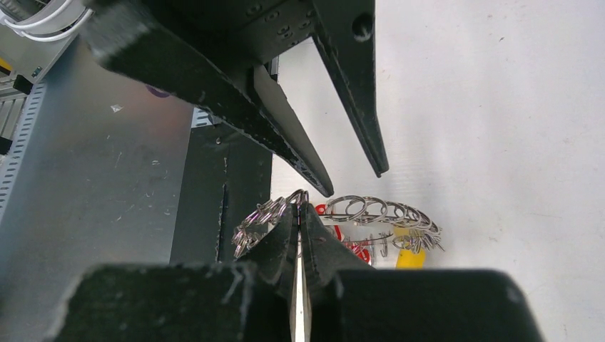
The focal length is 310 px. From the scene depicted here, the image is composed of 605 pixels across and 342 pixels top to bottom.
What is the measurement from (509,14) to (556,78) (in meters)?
0.098

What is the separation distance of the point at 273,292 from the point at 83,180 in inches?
21.10

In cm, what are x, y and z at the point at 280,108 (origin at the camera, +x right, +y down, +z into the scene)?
(-1.1, -3.1, 14.5)

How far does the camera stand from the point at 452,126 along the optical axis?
0.332 m

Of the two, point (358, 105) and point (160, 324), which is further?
point (358, 105)

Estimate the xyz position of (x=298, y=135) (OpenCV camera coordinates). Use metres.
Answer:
(-0.002, -0.019, 0.150)

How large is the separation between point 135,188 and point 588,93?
0.546 meters

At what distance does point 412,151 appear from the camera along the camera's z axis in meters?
0.336

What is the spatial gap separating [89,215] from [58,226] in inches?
2.31

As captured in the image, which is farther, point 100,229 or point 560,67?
point 100,229

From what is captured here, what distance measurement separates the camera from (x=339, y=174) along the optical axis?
35.0 cm

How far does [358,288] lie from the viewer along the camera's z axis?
0.104 ft

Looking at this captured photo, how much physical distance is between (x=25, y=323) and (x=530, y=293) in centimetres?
59.6

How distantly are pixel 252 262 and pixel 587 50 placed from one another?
1.377ft

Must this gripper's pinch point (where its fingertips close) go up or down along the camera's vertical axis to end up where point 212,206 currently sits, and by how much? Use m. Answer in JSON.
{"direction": "down", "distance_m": 0.024}

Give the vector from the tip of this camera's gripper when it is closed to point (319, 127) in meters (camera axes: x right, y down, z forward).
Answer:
(0.021, -0.075, 0.229)

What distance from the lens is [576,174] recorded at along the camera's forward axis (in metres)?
0.285

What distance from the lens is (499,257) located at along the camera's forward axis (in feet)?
0.920

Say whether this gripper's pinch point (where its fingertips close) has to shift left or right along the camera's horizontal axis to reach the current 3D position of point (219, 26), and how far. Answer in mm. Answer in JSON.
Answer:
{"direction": "left", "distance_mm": 29}

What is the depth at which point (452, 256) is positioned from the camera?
0.291 meters

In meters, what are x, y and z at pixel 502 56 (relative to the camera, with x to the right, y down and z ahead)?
(0.224, -0.132, 0.342)

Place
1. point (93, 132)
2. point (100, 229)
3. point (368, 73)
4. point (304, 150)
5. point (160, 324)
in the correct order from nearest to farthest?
1. point (160, 324)
2. point (368, 73)
3. point (304, 150)
4. point (100, 229)
5. point (93, 132)

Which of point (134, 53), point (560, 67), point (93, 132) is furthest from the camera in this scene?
point (93, 132)

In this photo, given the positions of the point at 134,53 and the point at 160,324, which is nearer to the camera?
the point at 160,324

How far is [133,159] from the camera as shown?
0.449 m

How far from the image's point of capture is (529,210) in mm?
286

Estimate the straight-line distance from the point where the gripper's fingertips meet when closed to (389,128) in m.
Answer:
0.236
